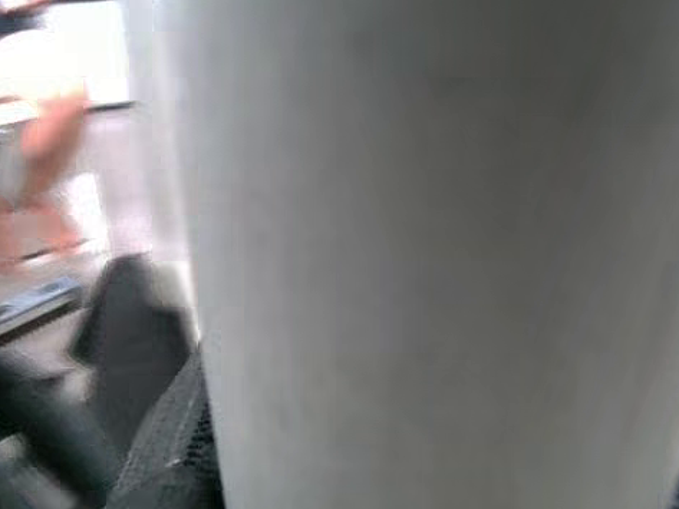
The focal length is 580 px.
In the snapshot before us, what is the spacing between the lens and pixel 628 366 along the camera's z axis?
5.3 centimetres

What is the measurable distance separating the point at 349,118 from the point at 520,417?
31mm

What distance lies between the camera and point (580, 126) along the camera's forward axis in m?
0.04

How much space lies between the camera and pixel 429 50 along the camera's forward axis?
4.1cm

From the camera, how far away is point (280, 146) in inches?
1.83

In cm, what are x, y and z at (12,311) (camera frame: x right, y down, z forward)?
(-11.4, 2.0, 20.2)

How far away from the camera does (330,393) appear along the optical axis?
0.06m

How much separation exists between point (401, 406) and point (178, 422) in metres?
0.03

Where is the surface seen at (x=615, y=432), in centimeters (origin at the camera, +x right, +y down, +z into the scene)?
(2.7, 1.7, 5.7)

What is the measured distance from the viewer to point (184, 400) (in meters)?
0.07

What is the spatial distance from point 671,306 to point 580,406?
1.2cm

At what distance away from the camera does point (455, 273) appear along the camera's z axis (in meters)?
0.05

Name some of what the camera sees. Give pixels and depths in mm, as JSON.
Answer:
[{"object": "leg", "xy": [452, 224], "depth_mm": 46}]

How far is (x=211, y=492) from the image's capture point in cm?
6.3

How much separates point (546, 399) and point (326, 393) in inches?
0.79
